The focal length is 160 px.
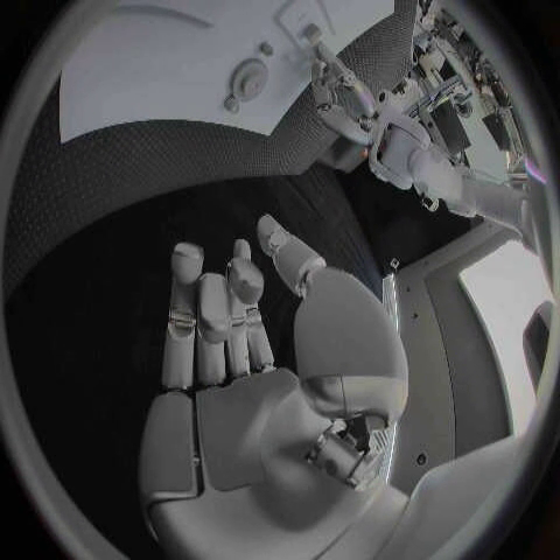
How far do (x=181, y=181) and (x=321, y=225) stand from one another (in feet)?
5.458

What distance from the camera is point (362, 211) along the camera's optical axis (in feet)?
8.824

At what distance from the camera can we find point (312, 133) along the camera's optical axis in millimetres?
445

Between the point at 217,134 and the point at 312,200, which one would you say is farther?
the point at 312,200

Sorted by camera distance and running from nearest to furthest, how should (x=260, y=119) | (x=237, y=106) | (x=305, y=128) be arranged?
(x=237, y=106)
(x=260, y=119)
(x=305, y=128)

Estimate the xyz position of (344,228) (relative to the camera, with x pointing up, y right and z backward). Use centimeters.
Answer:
(61.8, 104.4, -219.3)

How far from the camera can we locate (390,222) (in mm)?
2550

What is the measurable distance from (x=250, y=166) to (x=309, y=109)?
8.26 inches

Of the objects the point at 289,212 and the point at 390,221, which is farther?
the point at 390,221

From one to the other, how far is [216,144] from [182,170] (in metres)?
0.077

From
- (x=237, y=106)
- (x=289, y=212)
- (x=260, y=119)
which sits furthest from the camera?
(x=289, y=212)

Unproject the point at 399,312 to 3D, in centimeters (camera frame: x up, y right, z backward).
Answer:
(-51.3, 243.2, -250.1)

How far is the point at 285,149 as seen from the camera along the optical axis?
1.482 feet

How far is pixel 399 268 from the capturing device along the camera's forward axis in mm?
2909

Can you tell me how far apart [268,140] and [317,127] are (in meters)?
0.211

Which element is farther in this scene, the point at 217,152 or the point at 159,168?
the point at 217,152

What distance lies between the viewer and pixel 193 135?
0.643 feet

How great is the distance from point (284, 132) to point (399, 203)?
3.187 m

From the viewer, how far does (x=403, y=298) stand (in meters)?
2.563

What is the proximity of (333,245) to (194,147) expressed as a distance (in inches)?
73.53

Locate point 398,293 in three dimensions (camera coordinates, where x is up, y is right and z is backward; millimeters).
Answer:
(-235, 2574, -2706)

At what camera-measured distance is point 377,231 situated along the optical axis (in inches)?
106.74

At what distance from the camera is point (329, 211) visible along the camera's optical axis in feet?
6.299
